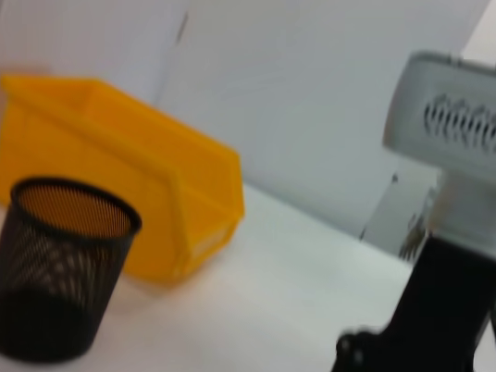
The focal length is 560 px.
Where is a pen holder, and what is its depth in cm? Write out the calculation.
Pixel: (55, 269)
Edges: (35, 361), (83, 183)
Apparent span = √((83 − 35)² + (361 − 183)²) = 184 px
Actual span ≈ 12.4 cm
Depth = focal length × actual span ÷ apparent span = 560 × 12.4 ÷ 184 = 37.7 cm
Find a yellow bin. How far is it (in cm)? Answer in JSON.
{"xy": [130, 176], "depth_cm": 47.8}
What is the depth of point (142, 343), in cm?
43.6
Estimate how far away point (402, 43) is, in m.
0.825
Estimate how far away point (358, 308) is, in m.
0.659
